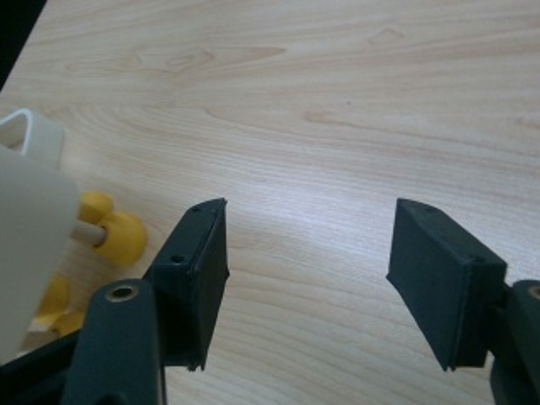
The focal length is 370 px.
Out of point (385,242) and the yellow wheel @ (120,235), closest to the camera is point (385,242).
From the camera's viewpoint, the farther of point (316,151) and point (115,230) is point (115,230).
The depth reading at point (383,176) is twenty centimetres.
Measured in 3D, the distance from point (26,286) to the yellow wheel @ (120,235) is eight centimetres.
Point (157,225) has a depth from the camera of twenty-seven centimetres.
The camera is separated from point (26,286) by nineteen centimetres.
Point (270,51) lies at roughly twenty-seven centimetres from the camera.
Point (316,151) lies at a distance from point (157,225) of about thirteen centimetres.
